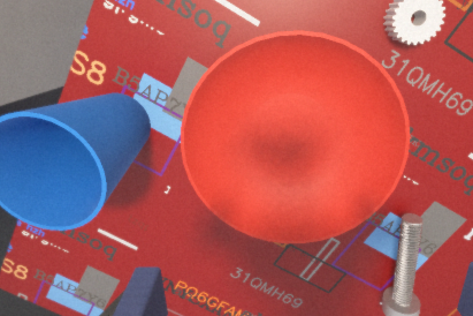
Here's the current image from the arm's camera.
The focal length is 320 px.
The side-to-side move that centers the gripper on the bolt at pixel (402, 296) is 5.4 inches to the right.
The approach depth from the fingertips to the gear at pixel (421, 19) is about 7.9 inches.
The gear at pixel (421, 19) is positioned to the gripper's right.
The side offset from the fingertips to the cup at pixel (56, 162) works out to 7.4 inches to the left.
The left-right offset of the spot at (150, 8) with respect to the end effector is 4.4 inches to the left.
In the gripper's frame, the gear at pixel (421, 19) sits relative to its pointing line, up or down, at 3.0 inches up.
Along the tool axis, the bowl at pixel (295, 136) sits beyond the tool tip by 8.5 inches.
Ignoring sideways offset, the cup at pixel (56, 162) is ahead of the fingertips along the approach axis by 6.8 inches.
